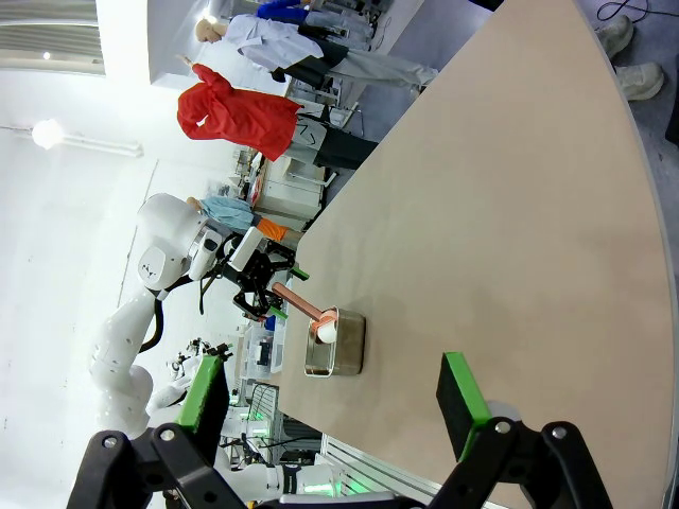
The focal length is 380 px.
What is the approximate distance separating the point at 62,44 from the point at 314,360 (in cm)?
498.2

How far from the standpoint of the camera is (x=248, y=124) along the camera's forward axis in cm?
230.9

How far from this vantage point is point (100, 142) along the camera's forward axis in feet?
15.27

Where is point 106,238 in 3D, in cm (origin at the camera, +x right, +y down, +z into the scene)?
(-327.7, -30.4, 469.3)

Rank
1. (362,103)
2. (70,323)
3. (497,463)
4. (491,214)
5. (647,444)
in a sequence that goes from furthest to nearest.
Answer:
(70,323) → (362,103) → (491,214) → (647,444) → (497,463)

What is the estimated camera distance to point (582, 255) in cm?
27.6

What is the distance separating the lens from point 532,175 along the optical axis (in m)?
0.35

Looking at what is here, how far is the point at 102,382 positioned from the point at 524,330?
0.67 m

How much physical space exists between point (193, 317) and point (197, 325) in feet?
0.39

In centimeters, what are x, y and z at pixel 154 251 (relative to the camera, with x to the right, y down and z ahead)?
(-33.8, -1.4, 64.3)

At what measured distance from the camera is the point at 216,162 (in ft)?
18.00

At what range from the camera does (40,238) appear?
4.30m

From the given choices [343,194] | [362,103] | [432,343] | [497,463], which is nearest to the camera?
[497,463]

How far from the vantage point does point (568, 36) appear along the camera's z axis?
305 millimetres

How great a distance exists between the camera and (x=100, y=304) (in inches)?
179.01

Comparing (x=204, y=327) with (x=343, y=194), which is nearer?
(x=343, y=194)

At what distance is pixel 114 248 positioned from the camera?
185.63 inches

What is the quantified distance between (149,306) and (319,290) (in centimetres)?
44.5

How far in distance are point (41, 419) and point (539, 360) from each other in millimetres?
6047

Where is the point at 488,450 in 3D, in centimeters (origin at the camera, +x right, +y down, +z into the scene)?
(3.6, 4.7, 8.2)

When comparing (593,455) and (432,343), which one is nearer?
(593,455)

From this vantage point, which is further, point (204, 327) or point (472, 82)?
point (204, 327)

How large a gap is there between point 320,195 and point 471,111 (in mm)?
4430
